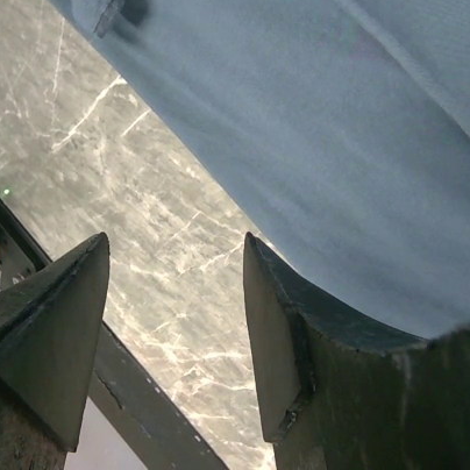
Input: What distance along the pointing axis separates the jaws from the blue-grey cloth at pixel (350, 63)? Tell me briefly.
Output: About 9.1 cm.
